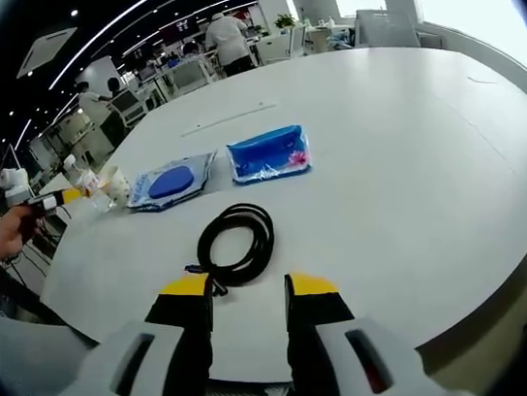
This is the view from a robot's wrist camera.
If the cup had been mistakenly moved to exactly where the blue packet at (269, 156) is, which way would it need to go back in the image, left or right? left
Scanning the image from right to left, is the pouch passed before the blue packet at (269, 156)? no
